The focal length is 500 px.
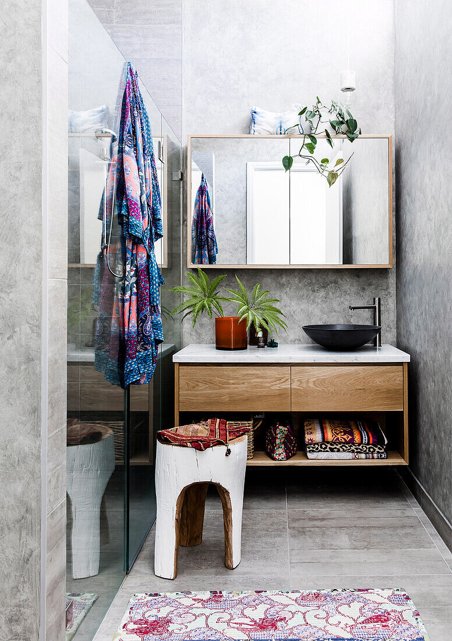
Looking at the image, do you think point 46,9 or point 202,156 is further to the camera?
point 202,156

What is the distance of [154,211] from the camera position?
1957 mm

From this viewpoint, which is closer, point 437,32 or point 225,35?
point 437,32

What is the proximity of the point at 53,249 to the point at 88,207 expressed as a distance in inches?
14.1

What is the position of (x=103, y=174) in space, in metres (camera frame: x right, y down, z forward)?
(-0.37, -0.45, 1.52)

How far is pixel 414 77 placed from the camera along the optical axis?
2.51m

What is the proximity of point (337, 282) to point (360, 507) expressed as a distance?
1269 millimetres

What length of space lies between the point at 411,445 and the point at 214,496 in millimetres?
1072

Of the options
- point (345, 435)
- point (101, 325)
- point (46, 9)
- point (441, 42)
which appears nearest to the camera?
point (46, 9)

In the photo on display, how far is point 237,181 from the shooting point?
288 cm

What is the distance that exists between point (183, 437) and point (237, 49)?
2.36m

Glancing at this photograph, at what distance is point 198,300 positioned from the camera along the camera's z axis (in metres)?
2.66

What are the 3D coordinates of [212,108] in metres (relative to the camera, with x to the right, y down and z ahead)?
(-0.08, -1.28, 3.00)

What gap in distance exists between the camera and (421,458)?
8.02ft

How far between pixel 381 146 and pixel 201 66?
1.17 m

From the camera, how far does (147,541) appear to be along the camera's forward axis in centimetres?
216

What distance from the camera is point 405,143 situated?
2.71 metres

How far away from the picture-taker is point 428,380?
232 centimetres

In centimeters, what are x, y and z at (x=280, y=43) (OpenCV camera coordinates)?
(32, -165, 297)

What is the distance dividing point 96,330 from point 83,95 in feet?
2.16

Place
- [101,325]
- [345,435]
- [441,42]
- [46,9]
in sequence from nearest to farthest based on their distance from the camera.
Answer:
[46,9]
[101,325]
[441,42]
[345,435]

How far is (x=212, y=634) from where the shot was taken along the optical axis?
151cm

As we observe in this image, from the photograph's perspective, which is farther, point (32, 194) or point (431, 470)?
point (431, 470)
